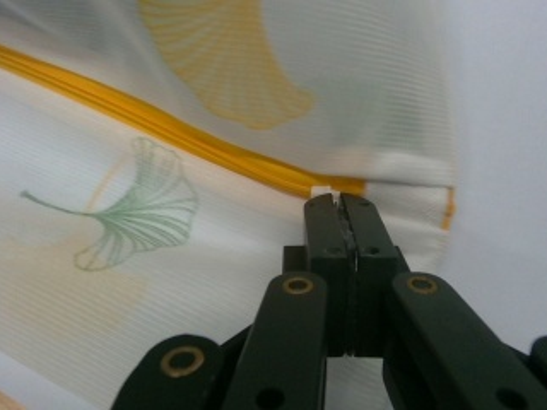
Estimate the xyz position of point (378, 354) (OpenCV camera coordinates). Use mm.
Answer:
(22, 31, 74)

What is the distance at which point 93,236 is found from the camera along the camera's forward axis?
13.8 centimetres

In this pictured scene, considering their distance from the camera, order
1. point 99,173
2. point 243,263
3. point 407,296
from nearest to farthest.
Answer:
point 407,296 < point 243,263 < point 99,173

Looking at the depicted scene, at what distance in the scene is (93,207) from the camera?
0.464 ft

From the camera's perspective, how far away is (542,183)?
127 mm

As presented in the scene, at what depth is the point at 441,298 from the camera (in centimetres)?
6.2

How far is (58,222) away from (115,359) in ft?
0.177

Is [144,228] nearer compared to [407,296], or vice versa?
[407,296]

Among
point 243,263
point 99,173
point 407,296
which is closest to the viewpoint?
point 407,296

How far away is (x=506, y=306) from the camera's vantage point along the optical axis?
0.384 feet

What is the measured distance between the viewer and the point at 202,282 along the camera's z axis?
0.129 meters

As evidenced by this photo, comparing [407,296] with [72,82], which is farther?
[72,82]

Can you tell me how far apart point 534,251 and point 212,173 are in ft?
0.376

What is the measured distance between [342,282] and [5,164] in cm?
14.2

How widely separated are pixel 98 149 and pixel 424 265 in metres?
0.125

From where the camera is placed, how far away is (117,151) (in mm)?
146

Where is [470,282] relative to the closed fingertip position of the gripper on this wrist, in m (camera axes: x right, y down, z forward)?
(0.048, 0.020, 0.009)

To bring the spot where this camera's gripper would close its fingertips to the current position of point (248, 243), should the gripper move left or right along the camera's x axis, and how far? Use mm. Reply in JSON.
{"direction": "left", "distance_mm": 26}

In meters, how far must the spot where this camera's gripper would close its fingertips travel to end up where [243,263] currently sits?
0.030

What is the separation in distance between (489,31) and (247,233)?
131 millimetres

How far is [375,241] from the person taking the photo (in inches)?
3.07

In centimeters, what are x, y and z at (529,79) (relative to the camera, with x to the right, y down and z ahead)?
(10.2, -5.0, 13.9)

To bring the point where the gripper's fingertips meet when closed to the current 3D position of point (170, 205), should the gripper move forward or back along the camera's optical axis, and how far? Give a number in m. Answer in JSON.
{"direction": "forward", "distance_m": 0.026}

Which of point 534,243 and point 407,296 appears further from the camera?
point 534,243

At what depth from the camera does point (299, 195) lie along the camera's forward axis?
10.6 cm

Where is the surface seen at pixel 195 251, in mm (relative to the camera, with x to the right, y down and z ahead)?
(-27, 16, 132)
